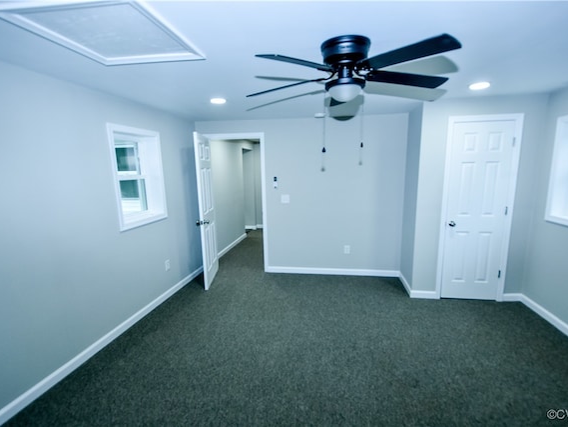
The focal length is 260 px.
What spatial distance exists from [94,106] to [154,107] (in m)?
0.79

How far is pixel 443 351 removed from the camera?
7.46 feet

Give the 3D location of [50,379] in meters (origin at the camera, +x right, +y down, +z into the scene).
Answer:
(-1.75, 1.24, 2.02)

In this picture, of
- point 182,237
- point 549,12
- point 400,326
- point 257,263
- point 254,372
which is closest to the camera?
point 549,12

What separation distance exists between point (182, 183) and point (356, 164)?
2427 millimetres

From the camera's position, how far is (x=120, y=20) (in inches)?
50.9

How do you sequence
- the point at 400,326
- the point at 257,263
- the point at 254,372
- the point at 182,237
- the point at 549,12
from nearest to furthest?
the point at 549,12, the point at 254,372, the point at 400,326, the point at 182,237, the point at 257,263

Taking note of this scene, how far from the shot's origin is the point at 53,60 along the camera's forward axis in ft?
5.66

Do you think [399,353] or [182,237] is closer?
[399,353]

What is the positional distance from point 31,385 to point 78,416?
458 mm

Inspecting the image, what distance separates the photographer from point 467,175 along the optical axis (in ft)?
9.41

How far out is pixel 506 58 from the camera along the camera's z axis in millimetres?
1710

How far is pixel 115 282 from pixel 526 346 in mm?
3828

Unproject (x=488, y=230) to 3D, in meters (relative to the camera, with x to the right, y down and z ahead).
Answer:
(2.33, 0.19, 2.94)

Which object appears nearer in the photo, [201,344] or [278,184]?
[201,344]

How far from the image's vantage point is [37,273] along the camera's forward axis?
6.31 ft

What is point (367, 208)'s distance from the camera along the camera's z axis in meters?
3.73

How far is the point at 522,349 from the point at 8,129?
4271 millimetres

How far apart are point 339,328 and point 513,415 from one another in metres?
1.36

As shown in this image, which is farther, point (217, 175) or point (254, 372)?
point (217, 175)

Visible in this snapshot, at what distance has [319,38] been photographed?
1.43 metres

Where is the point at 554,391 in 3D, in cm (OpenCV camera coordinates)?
(193, 126, 183)

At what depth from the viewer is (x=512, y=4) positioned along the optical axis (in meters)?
1.14
